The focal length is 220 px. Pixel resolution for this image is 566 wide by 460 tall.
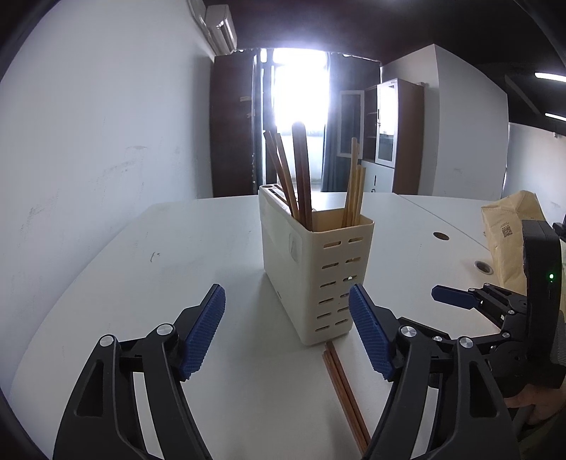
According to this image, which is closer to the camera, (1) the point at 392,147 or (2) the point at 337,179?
(1) the point at 392,147

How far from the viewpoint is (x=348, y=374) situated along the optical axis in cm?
21.3

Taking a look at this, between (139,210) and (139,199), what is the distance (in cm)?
5.1

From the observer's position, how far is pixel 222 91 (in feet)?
5.782

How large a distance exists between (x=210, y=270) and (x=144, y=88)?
0.947 meters

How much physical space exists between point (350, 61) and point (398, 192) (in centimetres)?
208.9

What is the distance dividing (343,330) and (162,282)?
33.6cm

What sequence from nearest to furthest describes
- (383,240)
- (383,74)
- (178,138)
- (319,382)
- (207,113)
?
(319,382), (383,240), (178,138), (207,113), (383,74)

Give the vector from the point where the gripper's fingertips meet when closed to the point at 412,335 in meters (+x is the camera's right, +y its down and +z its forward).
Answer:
(0.050, 0.006, -0.062)

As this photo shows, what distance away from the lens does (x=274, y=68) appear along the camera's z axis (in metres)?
2.535

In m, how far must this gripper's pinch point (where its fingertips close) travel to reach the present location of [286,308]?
0.190

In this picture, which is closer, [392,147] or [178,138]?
[178,138]

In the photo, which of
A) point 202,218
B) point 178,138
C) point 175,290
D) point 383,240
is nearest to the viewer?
point 175,290

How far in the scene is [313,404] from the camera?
18.1cm

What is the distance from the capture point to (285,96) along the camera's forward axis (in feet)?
9.001

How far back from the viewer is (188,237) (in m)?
0.545

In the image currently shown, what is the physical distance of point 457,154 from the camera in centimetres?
175.4

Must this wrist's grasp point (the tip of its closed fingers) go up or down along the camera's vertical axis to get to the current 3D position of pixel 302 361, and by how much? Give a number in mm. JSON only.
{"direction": "down", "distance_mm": 126}

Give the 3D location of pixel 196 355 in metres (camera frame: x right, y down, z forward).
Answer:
(-0.037, 0.051, 0.075)

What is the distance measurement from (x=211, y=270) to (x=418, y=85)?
2.700 metres

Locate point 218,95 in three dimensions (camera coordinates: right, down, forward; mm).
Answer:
(-683, -1370, 1780)

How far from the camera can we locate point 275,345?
0.261 meters

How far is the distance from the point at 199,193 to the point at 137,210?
993 mm

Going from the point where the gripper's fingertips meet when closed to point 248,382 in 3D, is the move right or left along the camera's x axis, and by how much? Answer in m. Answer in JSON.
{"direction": "left", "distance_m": 0.044}

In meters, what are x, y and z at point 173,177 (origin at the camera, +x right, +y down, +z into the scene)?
(-0.699, -0.345, 1.190)

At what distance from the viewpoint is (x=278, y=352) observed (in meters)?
0.250
